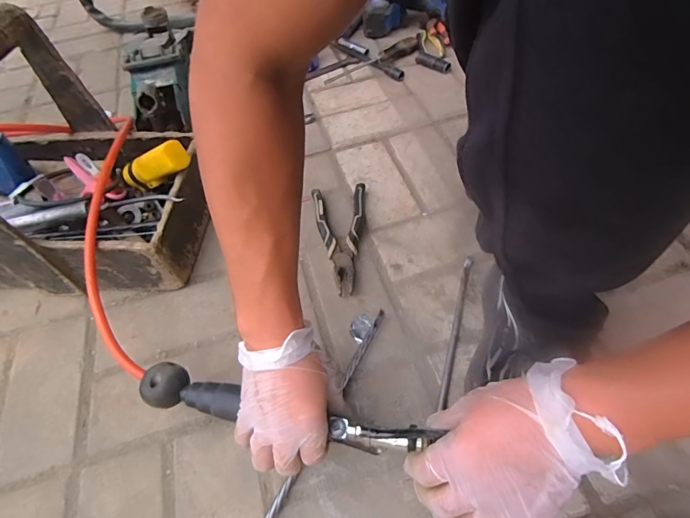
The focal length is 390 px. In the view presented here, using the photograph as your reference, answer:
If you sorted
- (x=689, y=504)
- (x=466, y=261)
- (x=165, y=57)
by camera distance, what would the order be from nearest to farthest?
(x=689, y=504)
(x=466, y=261)
(x=165, y=57)

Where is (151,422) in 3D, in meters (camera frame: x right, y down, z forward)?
(-0.222, 0.187, 0.448)

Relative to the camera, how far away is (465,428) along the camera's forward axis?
0.872ft

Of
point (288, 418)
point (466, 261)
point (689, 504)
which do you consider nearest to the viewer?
point (288, 418)

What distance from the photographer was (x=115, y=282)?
0.533 m

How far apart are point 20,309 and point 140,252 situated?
23.1 centimetres

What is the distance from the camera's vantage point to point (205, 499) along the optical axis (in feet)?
1.306

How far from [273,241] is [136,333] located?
0.324 metres

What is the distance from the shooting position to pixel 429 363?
460 millimetres

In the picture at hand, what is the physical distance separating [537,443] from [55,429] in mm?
504

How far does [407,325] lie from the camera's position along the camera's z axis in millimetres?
490

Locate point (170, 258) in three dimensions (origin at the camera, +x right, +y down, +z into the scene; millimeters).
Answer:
(-224, 0, 499)

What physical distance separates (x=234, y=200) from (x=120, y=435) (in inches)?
13.18

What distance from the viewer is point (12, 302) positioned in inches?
21.67

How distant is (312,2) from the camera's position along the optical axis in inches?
8.37

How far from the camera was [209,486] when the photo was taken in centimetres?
40.5

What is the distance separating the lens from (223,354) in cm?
48.8

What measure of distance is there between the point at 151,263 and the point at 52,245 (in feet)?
0.378

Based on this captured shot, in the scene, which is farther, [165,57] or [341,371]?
[165,57]

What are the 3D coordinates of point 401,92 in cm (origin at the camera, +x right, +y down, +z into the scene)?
(11.3, -33.3, 78.1)

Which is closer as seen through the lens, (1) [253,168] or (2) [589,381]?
(2) [589,381]

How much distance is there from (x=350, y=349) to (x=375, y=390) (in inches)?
2.27
